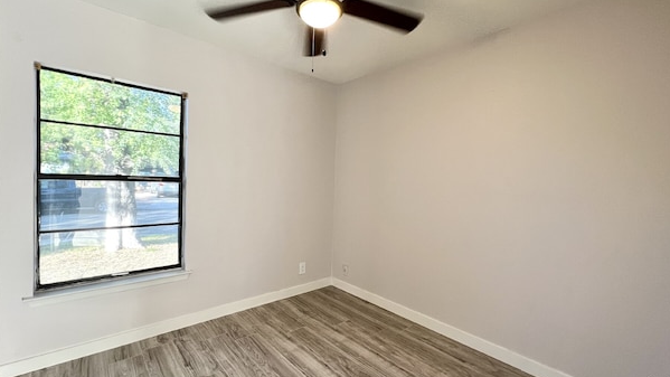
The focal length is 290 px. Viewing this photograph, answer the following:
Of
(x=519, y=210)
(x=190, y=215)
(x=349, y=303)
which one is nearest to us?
(x=519, y=210)

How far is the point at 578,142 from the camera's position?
6.17 ft

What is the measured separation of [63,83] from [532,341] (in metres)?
3.75

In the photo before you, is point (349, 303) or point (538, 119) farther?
point (349, 303)

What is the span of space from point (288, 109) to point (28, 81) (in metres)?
1.95

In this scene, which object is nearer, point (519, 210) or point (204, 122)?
point (519, 210)

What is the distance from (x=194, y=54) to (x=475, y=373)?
3329mm

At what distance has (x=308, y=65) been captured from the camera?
9.88 feet

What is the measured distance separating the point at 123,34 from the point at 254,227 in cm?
189

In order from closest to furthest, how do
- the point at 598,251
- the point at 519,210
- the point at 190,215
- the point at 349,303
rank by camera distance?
the point at 598,251 → the point at 519,210 → the point at 190,215 → the point at 349,303

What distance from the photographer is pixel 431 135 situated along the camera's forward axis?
2672 millimetres

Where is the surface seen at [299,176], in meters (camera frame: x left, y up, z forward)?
(0.41, 0.14, 3.30)

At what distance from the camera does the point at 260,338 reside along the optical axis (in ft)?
7.86

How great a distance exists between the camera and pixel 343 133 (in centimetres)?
352

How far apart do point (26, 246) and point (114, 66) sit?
1.35 meters

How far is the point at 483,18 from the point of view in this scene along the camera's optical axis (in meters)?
2.06

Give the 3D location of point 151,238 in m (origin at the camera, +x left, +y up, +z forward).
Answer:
(1.53, -0.42, 2.41)

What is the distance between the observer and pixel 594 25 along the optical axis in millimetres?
1823

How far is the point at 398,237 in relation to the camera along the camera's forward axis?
294cm

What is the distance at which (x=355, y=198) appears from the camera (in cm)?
340

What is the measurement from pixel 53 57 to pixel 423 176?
9.56ft

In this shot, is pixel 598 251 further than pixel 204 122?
No

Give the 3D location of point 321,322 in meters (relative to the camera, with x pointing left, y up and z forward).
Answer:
(0.13, -1.25, 2.69)
